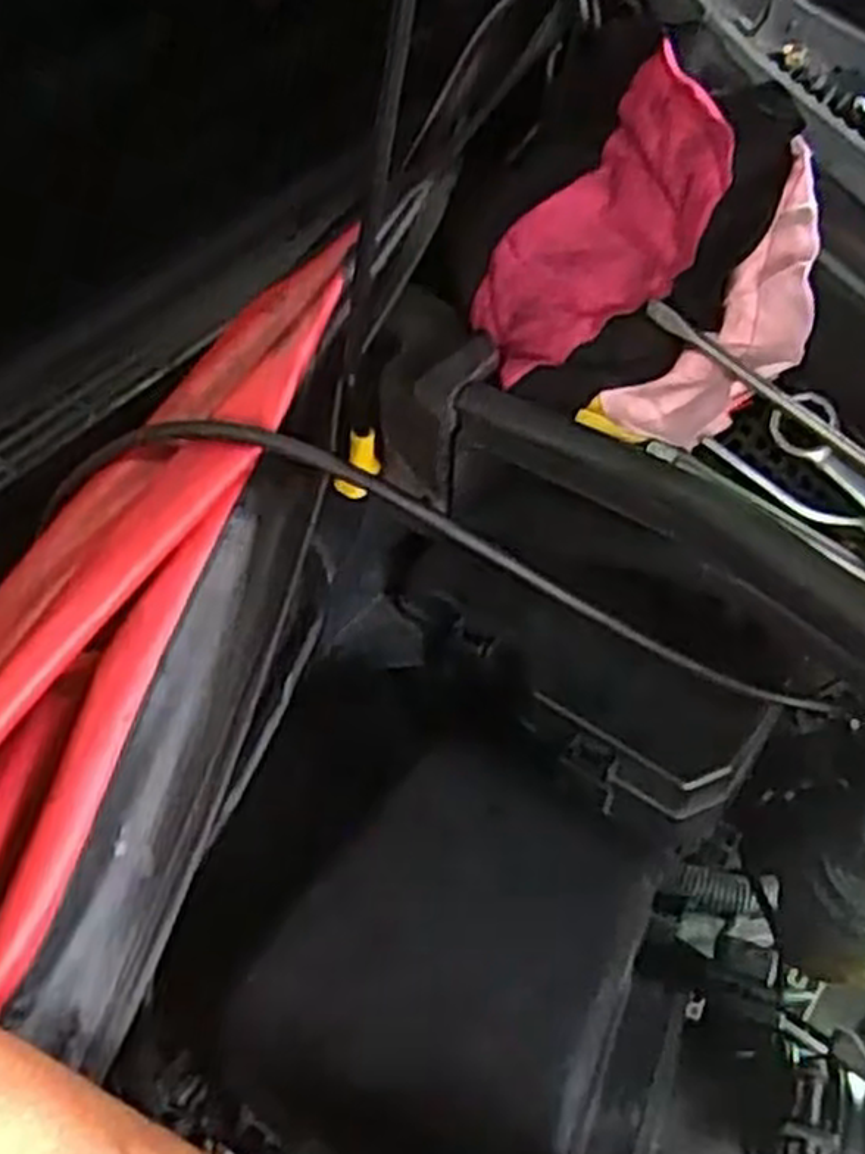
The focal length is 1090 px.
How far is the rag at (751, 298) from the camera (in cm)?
38.2
